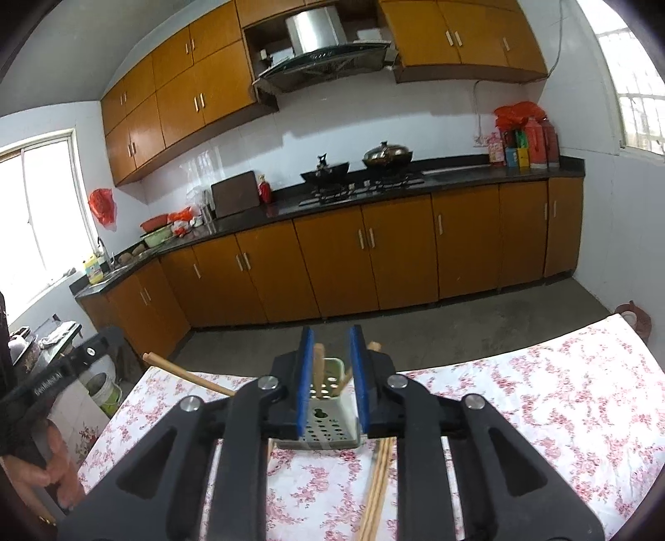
In this picture, how far from the camera is the spot at (323, 174)? Give it in meters. 1.38 m or so.
Report the depth value at the pale perforated utensil holder near (328, 428). Give it in meters. Depth: 0.28 m.
distance camera the spot at (179, 409)
Give it in meters. 0.06 m from the camera.
Which is at less depth: the spot at (129, 356) or the spot at (462, 140)? It's the spot at (129, 356).
Compute the norm of the vector from the spot at (323, 174) to the pale perforated utensil holder near (328, 428). Give it in meters. Just about 1.34 m.
Estimate the camera's range to the spot at (372, 124). Give it in meters. I'd estimate 1.57 m.
Determine whether the spot at (271, 338) is located at a distance greater than 4 m from the camera. no
